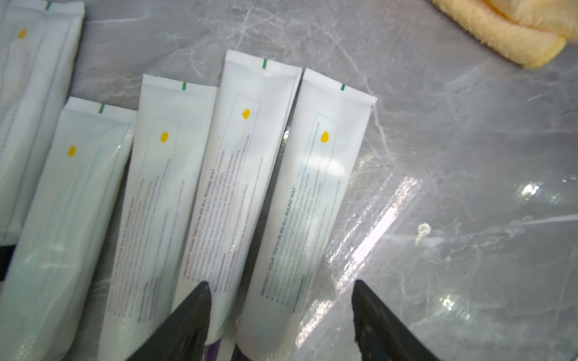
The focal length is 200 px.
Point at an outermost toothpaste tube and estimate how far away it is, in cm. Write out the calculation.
Position in the image: (312, 187)
Opposite edges: (268, 211), (332, 229)
Span in pixels = sqrt((332 - 268)^2 + (229 - 211)^2) = 66 px
Real span ≈ 4.2 cm
Depth = focal length * real span / span in pixels = 200 * 4.2 / 66 = 12.7 cm
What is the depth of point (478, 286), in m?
0.13
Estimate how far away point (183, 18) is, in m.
0.13
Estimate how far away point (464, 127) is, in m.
0.13
